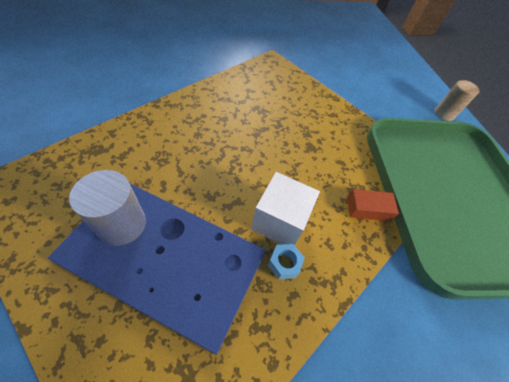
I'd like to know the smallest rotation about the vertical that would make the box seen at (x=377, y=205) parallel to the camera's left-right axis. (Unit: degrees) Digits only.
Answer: 3
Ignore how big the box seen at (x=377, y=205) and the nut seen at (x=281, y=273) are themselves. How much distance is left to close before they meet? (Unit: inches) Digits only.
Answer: 4
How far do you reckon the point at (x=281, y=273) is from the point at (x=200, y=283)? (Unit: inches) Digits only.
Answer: 3
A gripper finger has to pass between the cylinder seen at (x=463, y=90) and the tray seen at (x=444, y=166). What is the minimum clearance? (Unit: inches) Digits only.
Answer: 1
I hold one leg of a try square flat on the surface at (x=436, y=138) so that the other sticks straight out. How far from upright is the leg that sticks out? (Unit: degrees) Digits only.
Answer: 0
